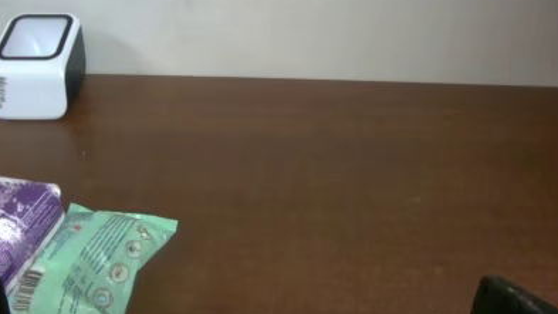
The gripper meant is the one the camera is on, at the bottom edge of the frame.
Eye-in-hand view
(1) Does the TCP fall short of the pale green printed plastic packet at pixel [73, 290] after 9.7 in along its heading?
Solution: No.
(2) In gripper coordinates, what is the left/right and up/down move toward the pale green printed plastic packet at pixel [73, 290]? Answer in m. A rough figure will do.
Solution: 0.09 m to the left, 0.12 m down.
